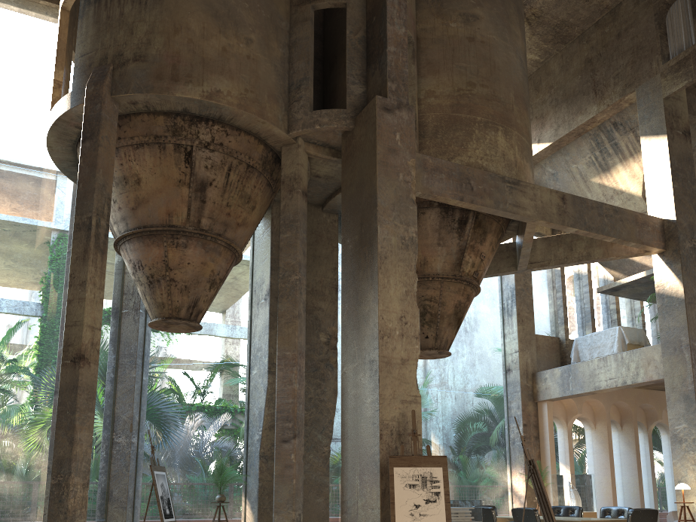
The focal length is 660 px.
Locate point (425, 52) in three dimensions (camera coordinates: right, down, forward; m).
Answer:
(1.34, -3.55, 12.05)

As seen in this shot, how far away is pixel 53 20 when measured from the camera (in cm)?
4238

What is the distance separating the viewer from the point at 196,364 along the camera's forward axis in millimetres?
52480

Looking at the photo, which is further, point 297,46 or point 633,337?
point 633,337

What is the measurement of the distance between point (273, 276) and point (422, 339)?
2923 mm

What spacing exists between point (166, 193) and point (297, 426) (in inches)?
152

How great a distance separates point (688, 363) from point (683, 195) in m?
3.35

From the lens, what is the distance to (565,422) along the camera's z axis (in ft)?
53.2

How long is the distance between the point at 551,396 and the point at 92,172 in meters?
11.3

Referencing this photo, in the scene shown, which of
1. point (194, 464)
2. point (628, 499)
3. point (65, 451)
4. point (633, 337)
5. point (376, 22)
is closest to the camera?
point (65, 451)

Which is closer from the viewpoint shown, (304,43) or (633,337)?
(304,43)

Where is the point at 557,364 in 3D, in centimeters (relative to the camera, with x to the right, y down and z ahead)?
(536, 264, 1670)

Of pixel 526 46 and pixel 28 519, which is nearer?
pixel 526 46

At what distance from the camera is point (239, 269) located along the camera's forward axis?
51.2 metres

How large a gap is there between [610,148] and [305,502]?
10611 mm

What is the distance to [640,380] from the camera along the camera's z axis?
13254 millimetres

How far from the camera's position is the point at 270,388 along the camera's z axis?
11.2 meters

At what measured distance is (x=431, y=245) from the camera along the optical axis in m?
11.8

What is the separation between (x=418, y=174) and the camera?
10.6m

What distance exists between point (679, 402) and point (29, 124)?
24518 mm

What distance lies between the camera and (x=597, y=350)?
15.2 meters

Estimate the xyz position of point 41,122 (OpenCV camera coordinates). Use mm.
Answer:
(-11963, -5323, 26870)

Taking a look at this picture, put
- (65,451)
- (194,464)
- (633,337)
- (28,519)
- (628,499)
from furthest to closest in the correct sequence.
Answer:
(194,464), (28,519), (628,499), (633,337), (65,451)
